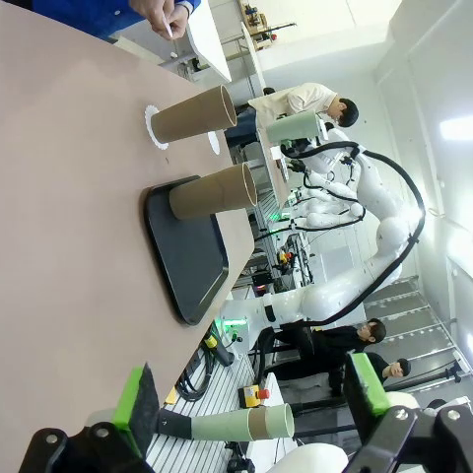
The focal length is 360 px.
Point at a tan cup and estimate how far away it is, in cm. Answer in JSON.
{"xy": [208, 112], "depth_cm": 63.2}
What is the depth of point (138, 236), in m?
0.54
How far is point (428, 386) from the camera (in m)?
3.44
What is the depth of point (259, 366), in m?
1.44
